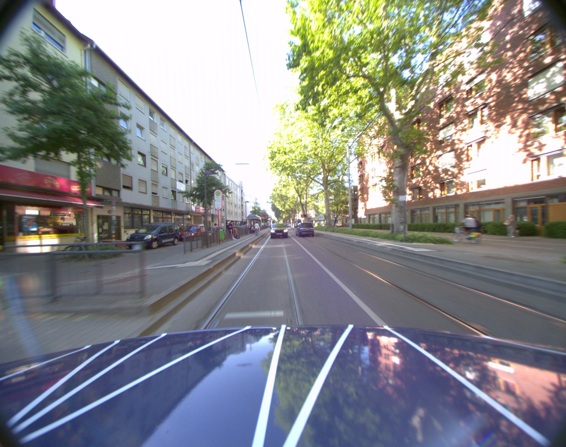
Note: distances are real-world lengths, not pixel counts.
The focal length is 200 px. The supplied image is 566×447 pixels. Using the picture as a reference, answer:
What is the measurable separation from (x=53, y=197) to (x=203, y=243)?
8.77 m

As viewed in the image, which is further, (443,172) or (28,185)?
(443,172)

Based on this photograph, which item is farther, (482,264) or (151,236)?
(151,236)

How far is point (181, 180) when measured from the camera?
2804cm

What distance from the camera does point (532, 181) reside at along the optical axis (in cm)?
1515

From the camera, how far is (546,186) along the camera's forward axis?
14261mm

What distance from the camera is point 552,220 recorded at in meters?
14.1

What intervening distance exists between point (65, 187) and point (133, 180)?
710 centimetres

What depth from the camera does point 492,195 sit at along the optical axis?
17.9m

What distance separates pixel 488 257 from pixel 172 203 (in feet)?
94.0

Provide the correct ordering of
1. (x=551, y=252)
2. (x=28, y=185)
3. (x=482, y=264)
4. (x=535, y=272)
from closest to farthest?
1. (x=535, y=272)
2. (x=482, y=264)
3. (x=551, y=252)
4. (x=28, y=185)

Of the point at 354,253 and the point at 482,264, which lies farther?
the point at 354,253

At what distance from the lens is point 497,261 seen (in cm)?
648

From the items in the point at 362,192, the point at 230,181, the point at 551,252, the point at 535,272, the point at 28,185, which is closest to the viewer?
the point at 535,272

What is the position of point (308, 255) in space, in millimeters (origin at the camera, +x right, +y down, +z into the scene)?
(1274, 1591, 10605)

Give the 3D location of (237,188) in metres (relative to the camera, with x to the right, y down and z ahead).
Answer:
(-15.31, -12.32, 65.41)

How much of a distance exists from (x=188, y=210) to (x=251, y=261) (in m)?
24.6

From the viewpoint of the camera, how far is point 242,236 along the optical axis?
2470 centimetres

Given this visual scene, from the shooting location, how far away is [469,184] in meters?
20.2

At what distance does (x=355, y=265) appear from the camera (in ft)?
25.9

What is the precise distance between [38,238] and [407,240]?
69.5 ft

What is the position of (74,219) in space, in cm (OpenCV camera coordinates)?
(-1449, -44, 1373)

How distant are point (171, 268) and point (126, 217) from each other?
15395 millimetres
